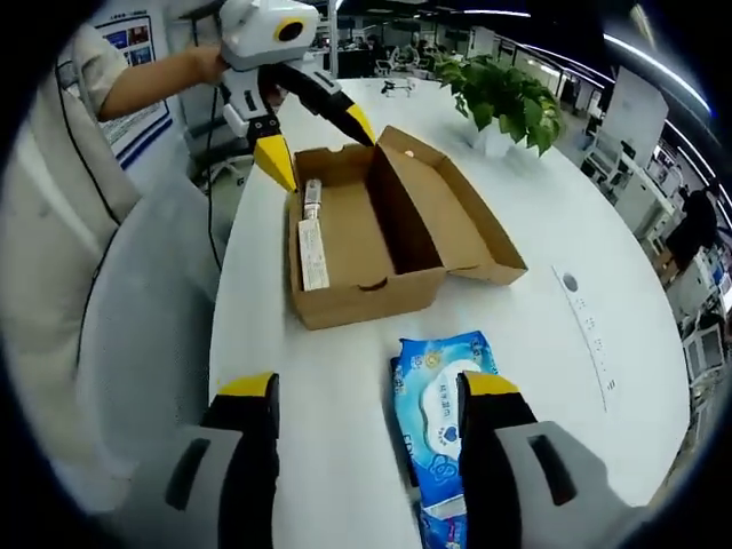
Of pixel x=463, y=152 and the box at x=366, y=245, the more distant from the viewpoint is pixel x=463, y=152.
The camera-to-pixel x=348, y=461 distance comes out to 19.8 centimetres.
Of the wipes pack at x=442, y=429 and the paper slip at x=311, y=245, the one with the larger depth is the paper slip.
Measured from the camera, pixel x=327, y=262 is 34.4 centimetres away.
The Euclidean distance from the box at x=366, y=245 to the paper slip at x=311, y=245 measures 10.4 centimetres.
